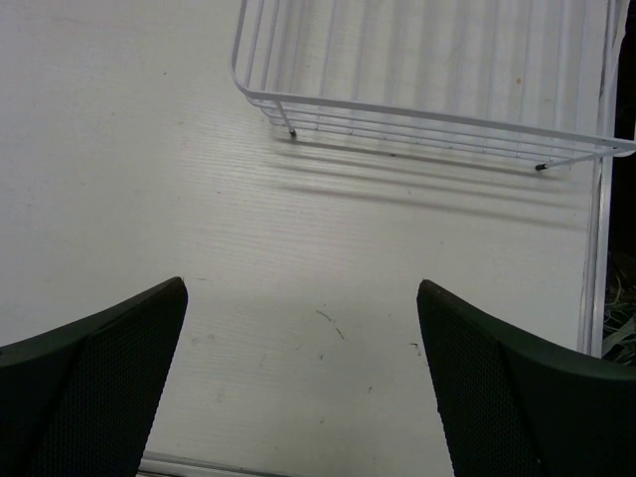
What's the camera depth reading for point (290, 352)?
~13.6 inches.
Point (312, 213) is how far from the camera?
~14.1 inches.
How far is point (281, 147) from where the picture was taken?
~14.3 inches.
